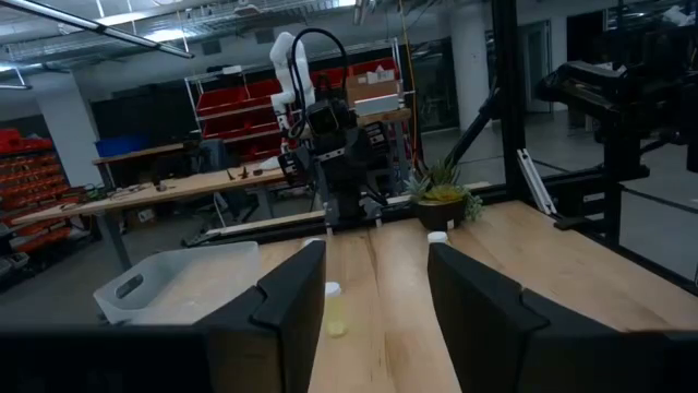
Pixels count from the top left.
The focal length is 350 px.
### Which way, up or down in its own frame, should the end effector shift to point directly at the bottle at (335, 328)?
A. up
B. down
B. down

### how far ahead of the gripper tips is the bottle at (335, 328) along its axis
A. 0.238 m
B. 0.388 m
A. 0.238 m

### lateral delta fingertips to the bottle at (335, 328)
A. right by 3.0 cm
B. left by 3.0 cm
B. left by 3.0 cm

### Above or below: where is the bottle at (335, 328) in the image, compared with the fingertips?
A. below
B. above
A. below

